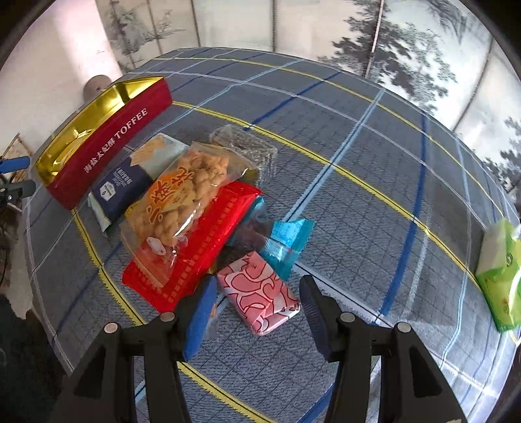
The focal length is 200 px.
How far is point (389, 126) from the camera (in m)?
0.225
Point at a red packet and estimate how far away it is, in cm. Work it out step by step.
Location: (263, 300)
Edge pixels: (235, 308), (278, 277)
Span in pixels = √((278 - 235)² + (308 - 277)²) = 53 px
True span ≈ 3.1 cm
Distance = focal length × true span / span in pixels = 200 × 3.1 / 53 = 11.7 cm
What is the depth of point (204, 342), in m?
0.117
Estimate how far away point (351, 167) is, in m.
0.184
